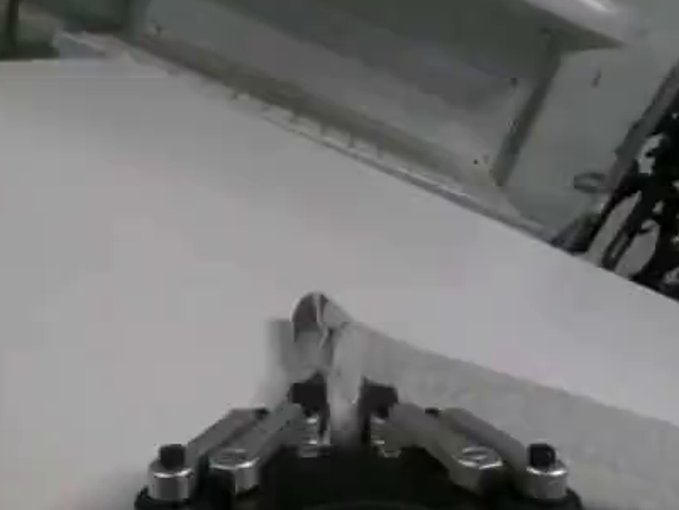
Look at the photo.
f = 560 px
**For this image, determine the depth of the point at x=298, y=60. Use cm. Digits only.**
103.5

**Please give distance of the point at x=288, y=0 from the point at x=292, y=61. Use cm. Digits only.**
10.4

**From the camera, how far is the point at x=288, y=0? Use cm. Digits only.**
98.7

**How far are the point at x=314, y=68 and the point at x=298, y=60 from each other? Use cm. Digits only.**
3.3

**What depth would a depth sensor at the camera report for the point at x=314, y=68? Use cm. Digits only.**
103.4

